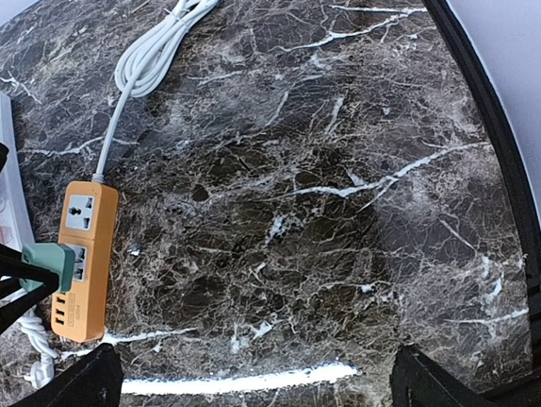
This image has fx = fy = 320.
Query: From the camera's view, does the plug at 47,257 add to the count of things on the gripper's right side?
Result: no
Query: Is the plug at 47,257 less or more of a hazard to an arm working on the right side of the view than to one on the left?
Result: less
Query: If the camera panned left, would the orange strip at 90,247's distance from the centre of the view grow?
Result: no
